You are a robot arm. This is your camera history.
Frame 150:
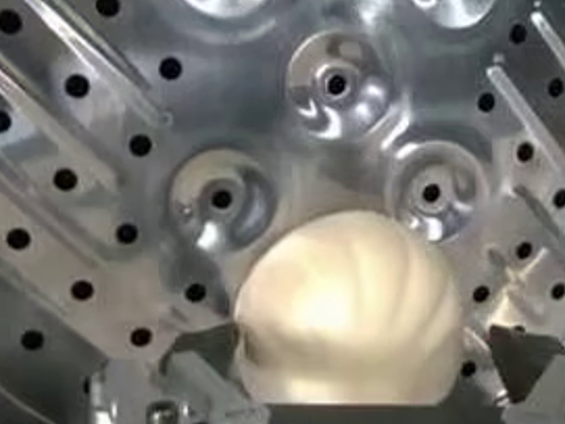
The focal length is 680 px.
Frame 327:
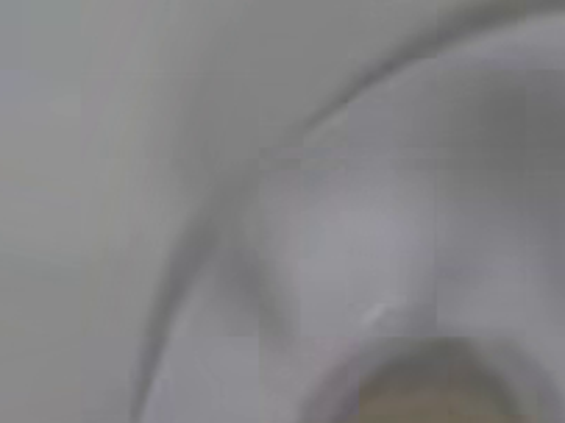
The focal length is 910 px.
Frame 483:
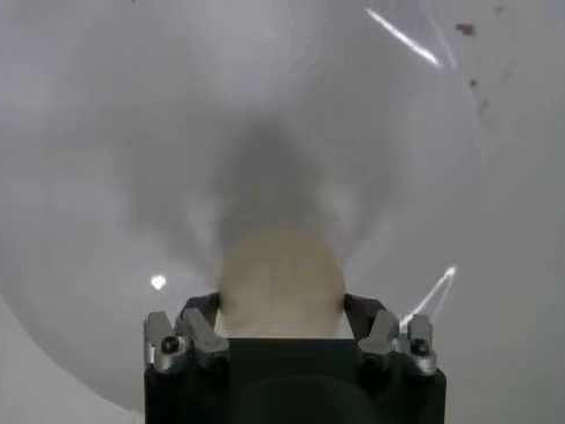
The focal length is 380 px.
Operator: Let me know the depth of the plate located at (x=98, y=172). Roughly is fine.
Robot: Its depth is about 23 centimeters.
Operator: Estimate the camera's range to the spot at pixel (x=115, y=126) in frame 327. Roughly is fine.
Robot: Roughly 31 centimeters from the viewpoint.
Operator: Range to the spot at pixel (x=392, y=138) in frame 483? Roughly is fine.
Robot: Maybe 27 centimeters.
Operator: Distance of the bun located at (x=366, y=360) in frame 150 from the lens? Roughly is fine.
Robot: I'd say 22 centimeters.
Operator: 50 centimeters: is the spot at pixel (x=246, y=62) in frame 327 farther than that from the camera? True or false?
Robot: false
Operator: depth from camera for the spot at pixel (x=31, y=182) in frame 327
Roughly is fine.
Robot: About 32 centimeters from the camera.
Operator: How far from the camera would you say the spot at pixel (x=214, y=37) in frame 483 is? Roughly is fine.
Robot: Maybe 24 centimeters.
